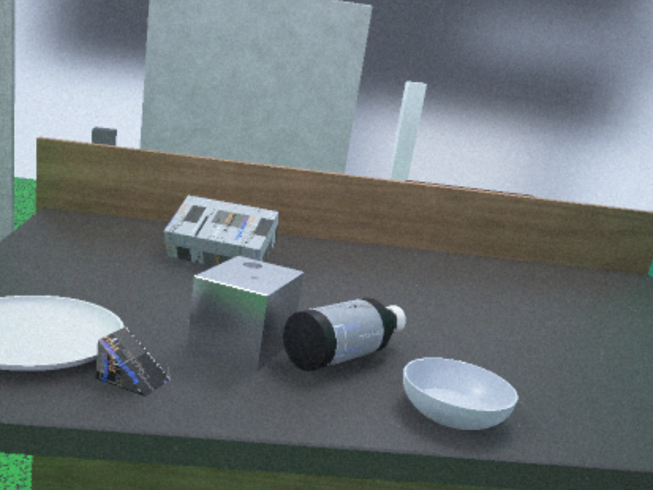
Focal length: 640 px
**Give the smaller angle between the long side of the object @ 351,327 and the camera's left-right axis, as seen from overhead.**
47 degrees

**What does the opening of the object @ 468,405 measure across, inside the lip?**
9.9 centimeters

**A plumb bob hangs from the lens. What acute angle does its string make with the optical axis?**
76 degrees

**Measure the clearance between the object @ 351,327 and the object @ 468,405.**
5.2 centimeters

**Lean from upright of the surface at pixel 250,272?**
87 degrees

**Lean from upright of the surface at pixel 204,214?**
65 degrees

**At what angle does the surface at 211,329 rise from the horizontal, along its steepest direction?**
90 degrees

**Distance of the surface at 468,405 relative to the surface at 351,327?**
13.2 centimeters

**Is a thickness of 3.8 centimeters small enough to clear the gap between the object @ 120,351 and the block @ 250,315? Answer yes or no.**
yes

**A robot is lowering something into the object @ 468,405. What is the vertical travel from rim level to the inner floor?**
2.6 centimeters

